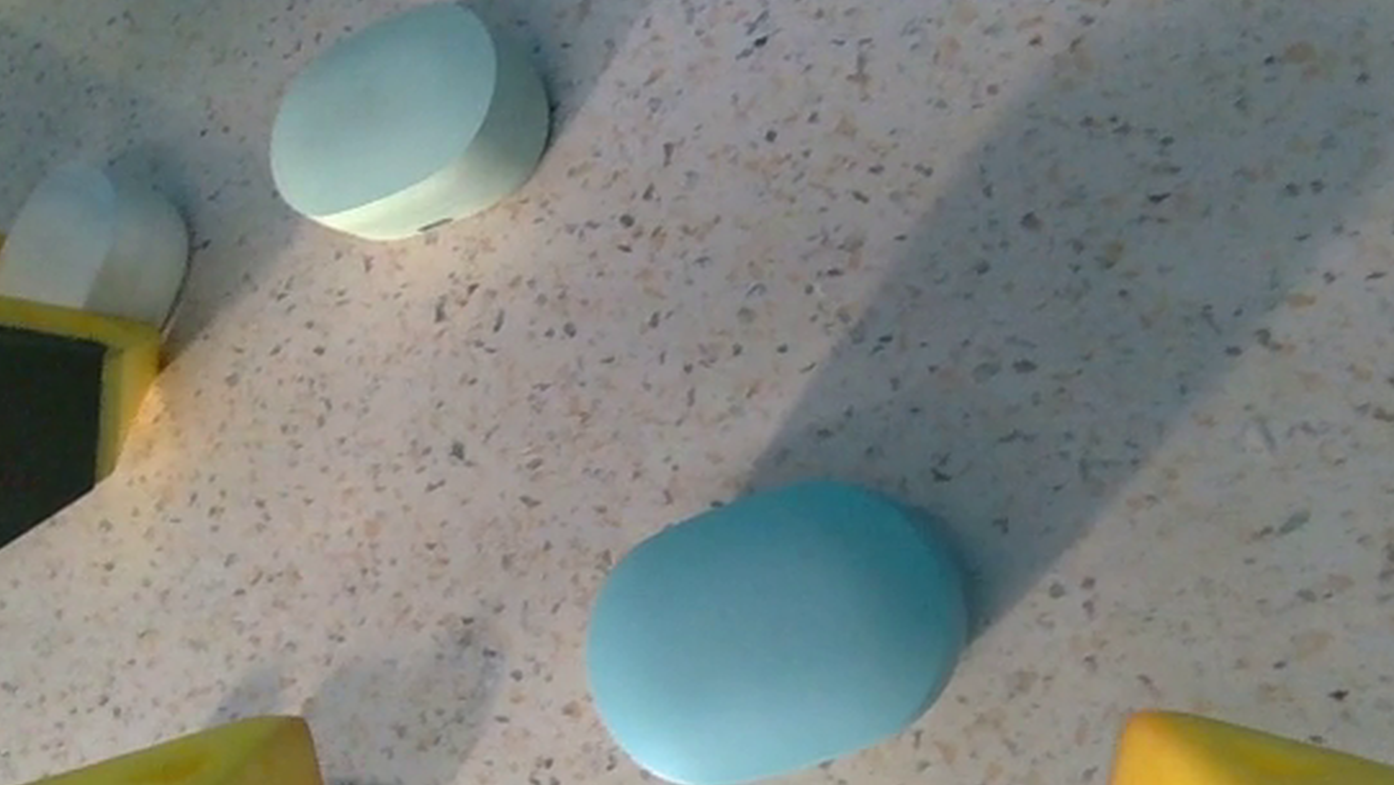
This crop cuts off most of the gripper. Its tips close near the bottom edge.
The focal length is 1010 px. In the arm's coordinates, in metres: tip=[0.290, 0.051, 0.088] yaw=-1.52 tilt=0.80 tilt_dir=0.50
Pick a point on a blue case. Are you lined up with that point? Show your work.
Blue case: pixel (772, 629)
Where the gripper would land if lowered vertically: (867, 723)
Offset right in the picture ≈ -0.013 m
Offset up in the picture ≈ 0.013 m
Picture right, in the arm's axes = (cos(yaw), sin(yaw)) = (cos(-1.52), sin(-1.52)) = (0.051, -0.999)
Picture up, in the arm's axes = (-sin(yaw), cos(yaw)) = (0.999, 0.051)
Move = offset right × picture right + offset up × picture up = -0.013 × (0.051, -0.999) + 0.013 × (0.999, 0.051) = (0.012, 0.014) m
Target = tip + move = (0.290, 0.051) + (0.012, 0.014) = (0.302, 0.065) m
Length of the move = √(0.012² + 0.014²) = 0.018 m
Lined up (within 0.02 m)? 0.018 < 0.02, so yes
